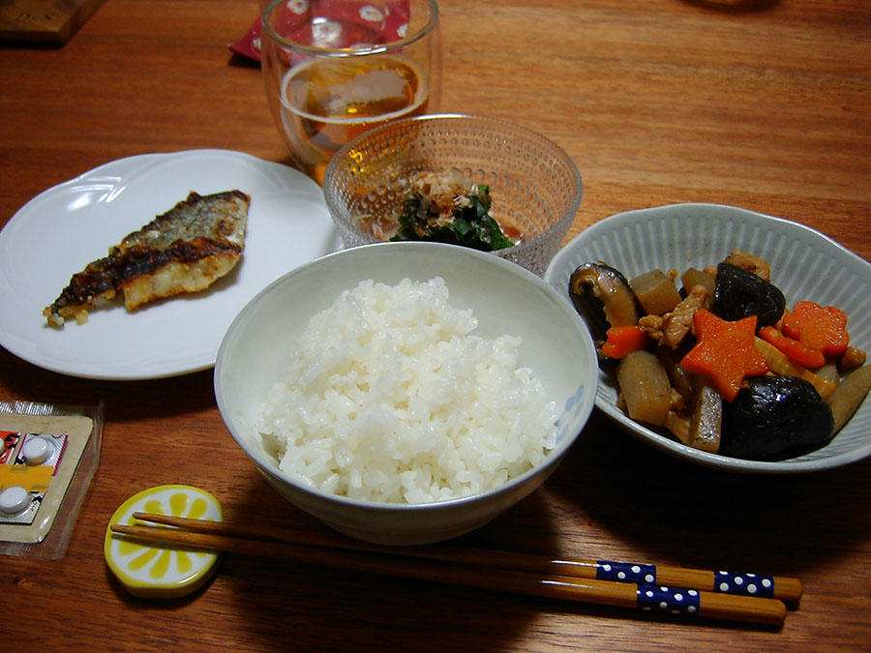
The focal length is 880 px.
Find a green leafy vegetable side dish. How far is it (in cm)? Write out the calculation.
Position in the image: (458, 223)
Edges: (399, 218), (498, 224)
Size in the image = √((498 - 399)² + (224 - 218)²) = 99 px
Actual size ≈ 4.1 cm
Distance from the camera = focal length · actual size / size in the image = 880 · 4.1 / 99 = 36.4 cm
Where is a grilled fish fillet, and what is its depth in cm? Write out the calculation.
Position in the image: (163, 256)
Edges: (46, 316), (250, 202)
Size in the image = √((250 - 46)² + (316 - 202)²) = 234 px
Actual size ≈ 9.8 cm
Distance from the camera = focal length · actual size / size in the image = 880 · 9.8 / 234 = 36.9 cm
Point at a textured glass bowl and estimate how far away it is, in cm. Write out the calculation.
Position in the image: (478, 158)
Edges: (331, 163), (581, 191)
Size in the image = √((581 - 331)² + (191 - 163)²) = 252 px
Actual size ≈ 11.2 cm
Distance from the camera = focal length · actual size / size in the image = 880 · 11.2 / 252 = 39.1 cm
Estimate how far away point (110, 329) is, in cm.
35.4
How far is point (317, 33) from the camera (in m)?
0.460
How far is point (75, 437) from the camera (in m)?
0.319
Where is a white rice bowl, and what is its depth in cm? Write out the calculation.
Position in the image: (494, 314)
Edges: (215, 390), (595, 367)
Size in the image = √((595 - 215)² + (390 - 367)²) = 381 px
Actual size ≈ 12.7 cm
Distance from the camera = focal length · actual size / size in the image = 880 · 12.7 / 381 = 29.3 cm
